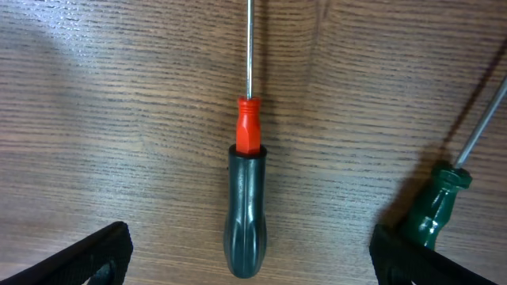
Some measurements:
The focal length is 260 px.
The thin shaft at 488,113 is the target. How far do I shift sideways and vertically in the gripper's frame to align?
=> The gripper should go 109 millimeters to the right and 34 millimeters up.
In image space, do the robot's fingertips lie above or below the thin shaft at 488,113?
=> In the picture, the robot's fingertips are below the thin shaft at 488,113.
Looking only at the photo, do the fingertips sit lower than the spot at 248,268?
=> No.
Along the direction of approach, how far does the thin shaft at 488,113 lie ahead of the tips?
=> Estimated 40 millimeters.
